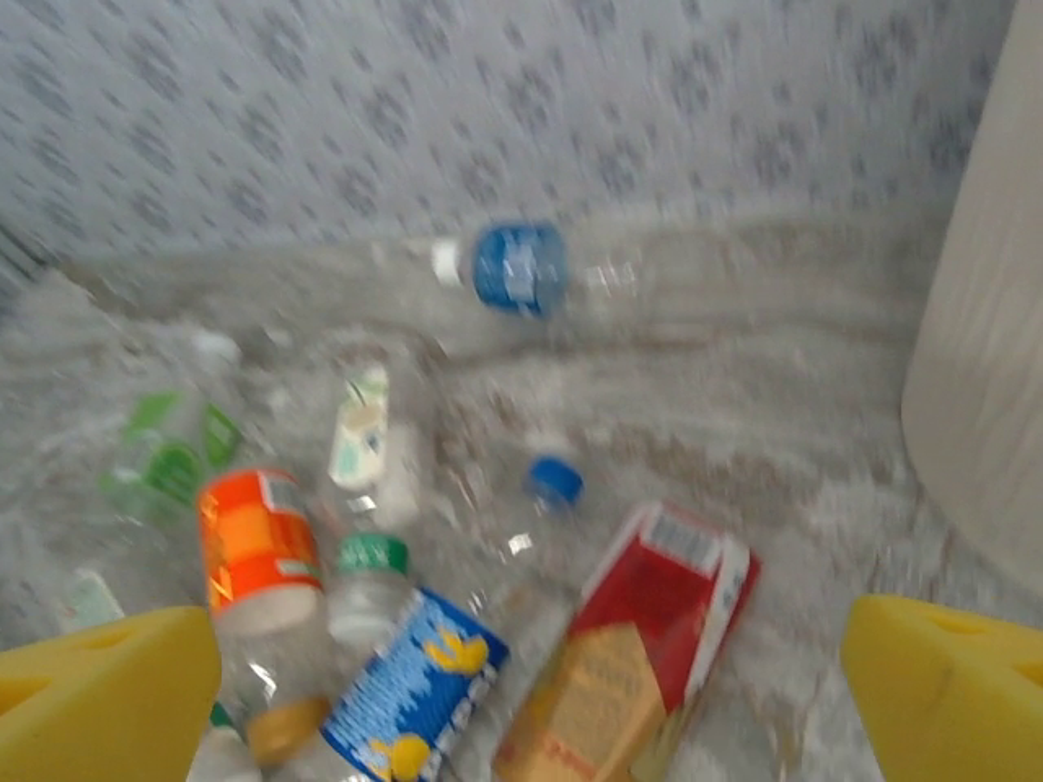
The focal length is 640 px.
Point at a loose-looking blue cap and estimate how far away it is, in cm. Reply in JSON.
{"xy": [556, 481], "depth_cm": 33.9}
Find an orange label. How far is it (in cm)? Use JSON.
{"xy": [258, 544], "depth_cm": 34.3}
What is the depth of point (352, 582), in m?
0.330
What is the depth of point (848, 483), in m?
0.346
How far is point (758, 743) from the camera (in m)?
0.287
